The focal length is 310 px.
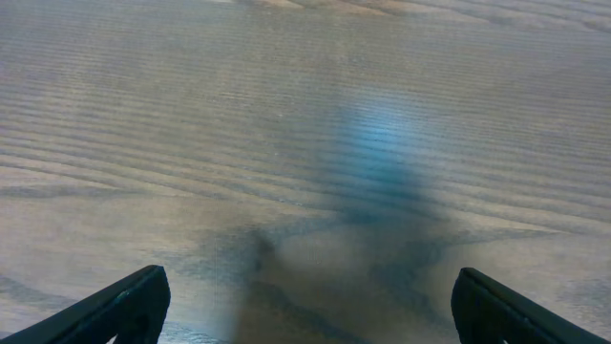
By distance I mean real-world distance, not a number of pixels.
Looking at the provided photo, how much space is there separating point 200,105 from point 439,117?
0.558ft

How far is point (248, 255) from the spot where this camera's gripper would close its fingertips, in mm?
88

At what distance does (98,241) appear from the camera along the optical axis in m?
0.18

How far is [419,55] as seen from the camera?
0.802ft

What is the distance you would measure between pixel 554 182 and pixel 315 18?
215 millimetres

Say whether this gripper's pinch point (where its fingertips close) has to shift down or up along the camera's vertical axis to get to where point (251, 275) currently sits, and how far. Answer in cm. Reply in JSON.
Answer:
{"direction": "down", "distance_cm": 2.3}

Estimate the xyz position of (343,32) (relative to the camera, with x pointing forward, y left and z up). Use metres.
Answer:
(0.255, -0.029, 0.115)

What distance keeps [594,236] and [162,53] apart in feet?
1.05

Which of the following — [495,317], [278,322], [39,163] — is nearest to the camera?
[495,317]

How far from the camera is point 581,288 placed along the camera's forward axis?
0.556 feet

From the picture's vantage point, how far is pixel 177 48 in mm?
246

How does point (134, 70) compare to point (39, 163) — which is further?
point (134, 70)

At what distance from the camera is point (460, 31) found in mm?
257

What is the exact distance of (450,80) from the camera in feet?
0.77

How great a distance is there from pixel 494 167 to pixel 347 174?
0.10 meters

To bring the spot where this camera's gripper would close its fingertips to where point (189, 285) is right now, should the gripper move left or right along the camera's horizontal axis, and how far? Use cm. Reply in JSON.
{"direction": "left", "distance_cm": 6.4}

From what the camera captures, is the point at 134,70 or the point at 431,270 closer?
the point at 431,270

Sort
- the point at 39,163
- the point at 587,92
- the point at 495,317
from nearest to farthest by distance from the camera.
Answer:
the point at 495,317 < the point at 39,163 < the point at 587,92

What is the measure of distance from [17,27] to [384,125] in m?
0.31

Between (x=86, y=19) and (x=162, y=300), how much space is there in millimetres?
277

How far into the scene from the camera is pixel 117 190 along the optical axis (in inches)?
7.60

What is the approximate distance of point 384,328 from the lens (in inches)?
6.32

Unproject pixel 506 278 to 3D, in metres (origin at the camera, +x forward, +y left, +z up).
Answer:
(0.172, -0.111, -0.059)

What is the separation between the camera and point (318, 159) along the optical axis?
204 millimetres

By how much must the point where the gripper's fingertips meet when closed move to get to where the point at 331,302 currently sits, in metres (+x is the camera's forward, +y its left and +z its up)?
(0.071, -0.014, -0.036)

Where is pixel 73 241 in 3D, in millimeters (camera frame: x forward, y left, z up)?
(179, 137, -40)

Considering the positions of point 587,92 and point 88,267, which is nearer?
point 88,267
